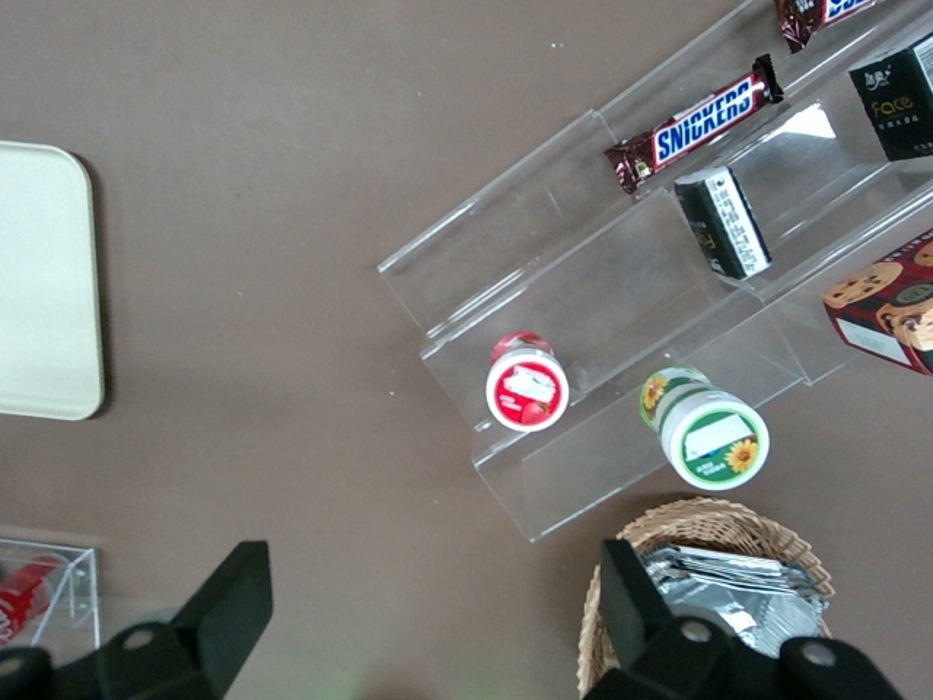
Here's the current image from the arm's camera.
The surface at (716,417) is 9 inches above the table.
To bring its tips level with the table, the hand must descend 15 inches.
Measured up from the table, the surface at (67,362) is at 0 inches.
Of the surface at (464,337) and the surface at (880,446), the surface at (880,446) is lower.
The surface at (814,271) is 5 inches above the table.
